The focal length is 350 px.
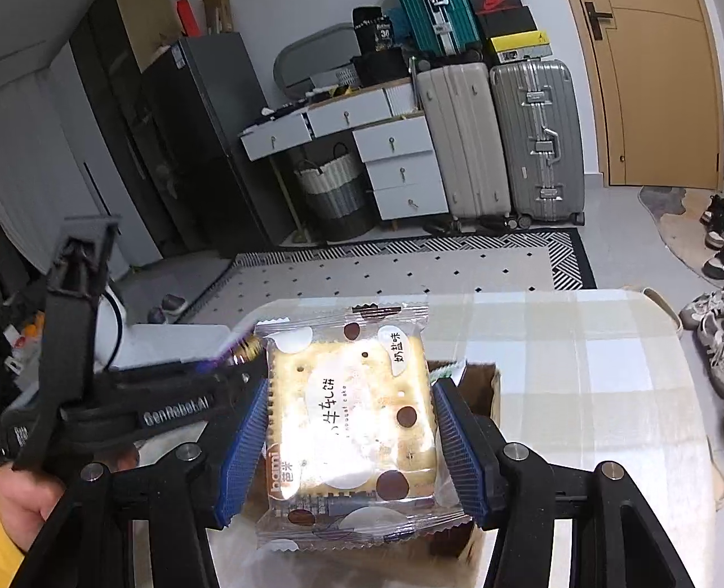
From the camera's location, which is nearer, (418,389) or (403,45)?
(418,389)

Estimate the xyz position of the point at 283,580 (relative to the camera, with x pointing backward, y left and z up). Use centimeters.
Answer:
(-24.5, 7.5, -28.1)

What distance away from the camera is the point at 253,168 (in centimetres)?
204.0

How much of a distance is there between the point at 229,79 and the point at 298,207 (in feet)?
3.360

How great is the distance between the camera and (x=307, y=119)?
165.1cm

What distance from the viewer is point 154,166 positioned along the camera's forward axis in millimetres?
2265

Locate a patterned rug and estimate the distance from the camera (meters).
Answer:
(391,271), 1.649 meters

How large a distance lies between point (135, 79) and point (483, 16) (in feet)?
7.663

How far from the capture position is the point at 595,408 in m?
0.303

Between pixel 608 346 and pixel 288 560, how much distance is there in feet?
1.468

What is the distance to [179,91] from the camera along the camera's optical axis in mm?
1696

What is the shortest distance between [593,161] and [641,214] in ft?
1.671

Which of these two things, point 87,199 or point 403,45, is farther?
point 87,199

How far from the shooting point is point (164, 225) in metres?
2.700

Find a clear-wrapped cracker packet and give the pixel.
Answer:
[352, 417]

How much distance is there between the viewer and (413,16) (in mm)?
1204

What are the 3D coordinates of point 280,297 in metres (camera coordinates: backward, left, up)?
(-1.766, 0.424, -0.019)

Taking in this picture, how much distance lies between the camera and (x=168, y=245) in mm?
2847

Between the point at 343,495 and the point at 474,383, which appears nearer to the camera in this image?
the point at 343,495
